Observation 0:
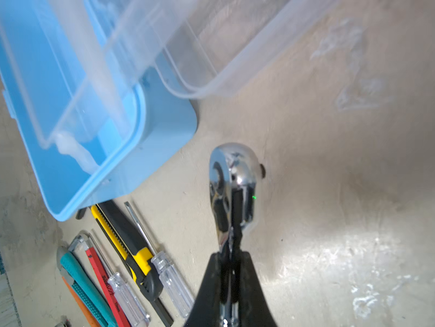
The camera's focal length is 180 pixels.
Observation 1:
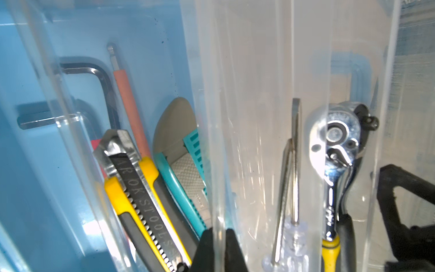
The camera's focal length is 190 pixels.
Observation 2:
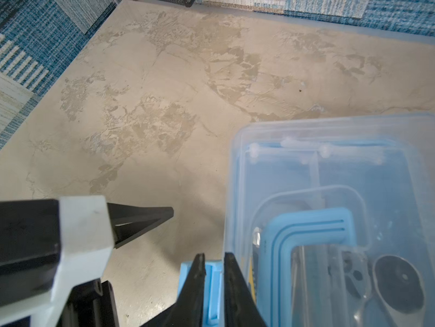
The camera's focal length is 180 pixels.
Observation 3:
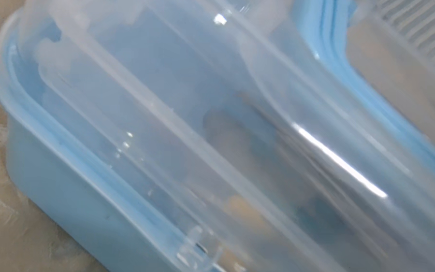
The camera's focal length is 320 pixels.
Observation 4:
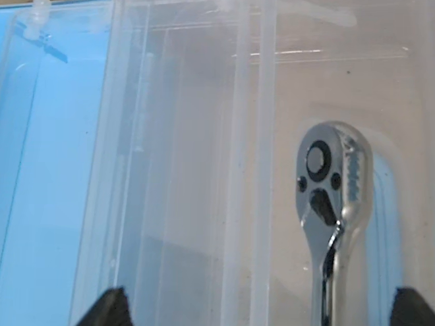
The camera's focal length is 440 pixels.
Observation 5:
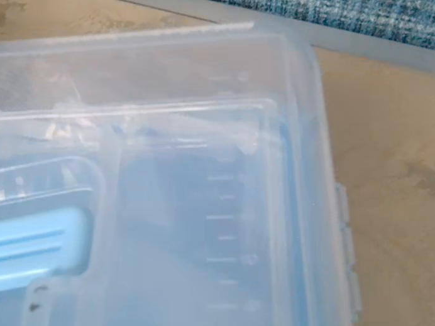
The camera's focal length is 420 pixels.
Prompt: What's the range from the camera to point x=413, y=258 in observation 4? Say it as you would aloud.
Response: Ten inches

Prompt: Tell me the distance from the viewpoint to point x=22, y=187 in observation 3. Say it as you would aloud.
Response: Five inches

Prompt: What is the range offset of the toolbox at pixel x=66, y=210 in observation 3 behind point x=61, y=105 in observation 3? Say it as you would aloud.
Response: One inch

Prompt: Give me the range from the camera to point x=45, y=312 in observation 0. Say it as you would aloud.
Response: Sixteen inches

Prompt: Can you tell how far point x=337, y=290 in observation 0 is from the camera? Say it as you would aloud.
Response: Five inches

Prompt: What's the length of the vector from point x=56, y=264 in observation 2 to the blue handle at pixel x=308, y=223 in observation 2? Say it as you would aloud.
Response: Five inches

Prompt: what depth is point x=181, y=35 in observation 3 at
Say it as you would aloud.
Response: Three inches

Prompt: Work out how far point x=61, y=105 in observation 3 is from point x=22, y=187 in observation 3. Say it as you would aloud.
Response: Two inches

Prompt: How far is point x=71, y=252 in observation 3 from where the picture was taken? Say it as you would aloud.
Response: Six inches

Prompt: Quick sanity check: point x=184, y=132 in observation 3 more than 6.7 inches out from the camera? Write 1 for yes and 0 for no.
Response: 0

